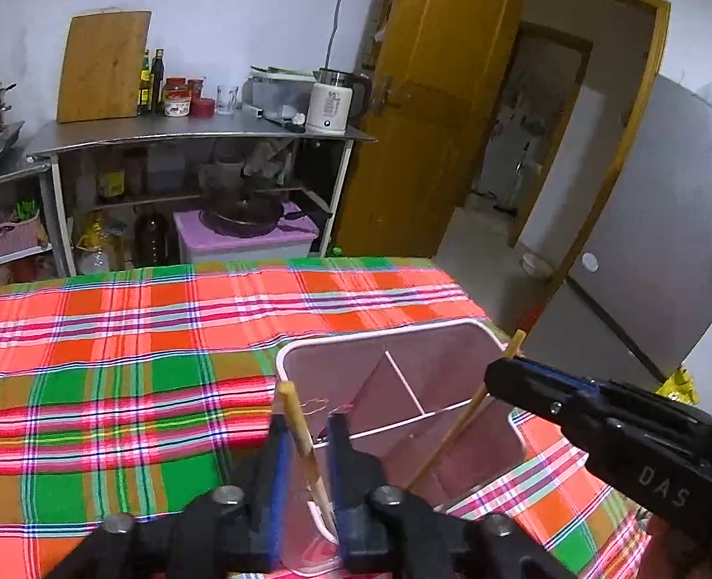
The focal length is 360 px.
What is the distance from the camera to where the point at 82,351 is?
0.903 ft

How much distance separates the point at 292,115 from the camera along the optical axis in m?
1.263

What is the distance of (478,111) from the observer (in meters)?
1.690

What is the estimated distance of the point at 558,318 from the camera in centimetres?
107.4

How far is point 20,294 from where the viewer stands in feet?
0.992

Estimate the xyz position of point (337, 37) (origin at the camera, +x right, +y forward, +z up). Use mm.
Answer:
(-42, 1388, 1190)

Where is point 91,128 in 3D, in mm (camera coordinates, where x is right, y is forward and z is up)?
(-831, 855, 565)

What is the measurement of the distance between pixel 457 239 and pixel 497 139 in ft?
4.876

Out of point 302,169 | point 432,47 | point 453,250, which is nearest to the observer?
point 432,47

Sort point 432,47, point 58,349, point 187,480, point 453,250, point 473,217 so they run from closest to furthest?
point 187,480 < point 58,349 < point 432,47 < point 453,250 < point 473,217

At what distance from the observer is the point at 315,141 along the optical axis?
152.6 centimetres

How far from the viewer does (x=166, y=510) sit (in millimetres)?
188

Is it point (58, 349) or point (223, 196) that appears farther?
point (223, 196)

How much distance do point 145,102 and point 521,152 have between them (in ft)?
12.363

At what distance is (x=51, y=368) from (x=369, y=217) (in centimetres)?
155.9

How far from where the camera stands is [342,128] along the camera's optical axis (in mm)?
1217

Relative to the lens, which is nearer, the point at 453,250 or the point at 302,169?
the point at 302,169

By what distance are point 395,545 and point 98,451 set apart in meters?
0.257

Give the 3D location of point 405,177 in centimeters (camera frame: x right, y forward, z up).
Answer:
(24.5, 167.8, 54.2)

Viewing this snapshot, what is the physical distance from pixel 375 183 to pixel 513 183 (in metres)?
2.905

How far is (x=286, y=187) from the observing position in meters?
1.553

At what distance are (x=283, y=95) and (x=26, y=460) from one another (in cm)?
139.4

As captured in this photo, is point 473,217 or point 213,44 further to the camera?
point 473,217
